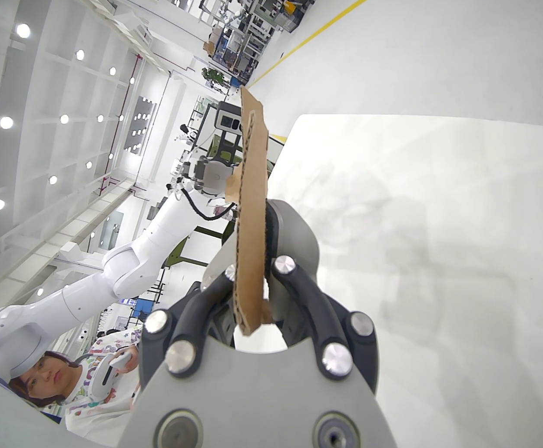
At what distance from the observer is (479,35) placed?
615mm

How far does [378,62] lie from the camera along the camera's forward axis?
3.441 feet

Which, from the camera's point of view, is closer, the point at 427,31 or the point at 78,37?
the point at 427,31

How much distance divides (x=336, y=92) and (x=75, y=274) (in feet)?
18.841

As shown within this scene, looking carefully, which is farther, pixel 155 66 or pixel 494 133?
pixel 155 66

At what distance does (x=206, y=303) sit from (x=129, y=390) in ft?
3.217

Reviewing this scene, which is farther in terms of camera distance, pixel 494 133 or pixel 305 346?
pixel 494 133

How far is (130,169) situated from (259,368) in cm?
683.1

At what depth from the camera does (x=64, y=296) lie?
449 millimetres

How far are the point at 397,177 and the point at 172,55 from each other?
6.574 metres

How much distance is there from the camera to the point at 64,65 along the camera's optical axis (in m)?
3.268

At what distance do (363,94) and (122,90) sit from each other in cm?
636.0

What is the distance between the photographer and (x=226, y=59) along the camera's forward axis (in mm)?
3821

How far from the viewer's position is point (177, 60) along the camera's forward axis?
4.717 m

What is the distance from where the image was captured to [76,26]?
3096 millimetres

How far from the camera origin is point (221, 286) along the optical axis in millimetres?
80

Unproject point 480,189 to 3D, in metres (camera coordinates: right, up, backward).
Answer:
(0.194, 0.032, -0.175)

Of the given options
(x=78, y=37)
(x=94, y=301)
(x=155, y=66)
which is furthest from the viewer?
(x=155, y=66)

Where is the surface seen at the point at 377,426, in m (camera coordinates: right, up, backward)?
(0.025, -0.047, -0.046)

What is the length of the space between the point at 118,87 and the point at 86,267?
4426 mm

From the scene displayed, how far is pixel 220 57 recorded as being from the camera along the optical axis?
3845mm

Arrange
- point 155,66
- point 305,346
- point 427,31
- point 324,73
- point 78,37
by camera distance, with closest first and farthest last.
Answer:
1. point 305,346
2. point 427,31
3. point 324,73
4. point 78,37
5. point 155,66

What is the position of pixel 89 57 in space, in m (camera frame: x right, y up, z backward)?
(-3.800, 3.436, -3.685)
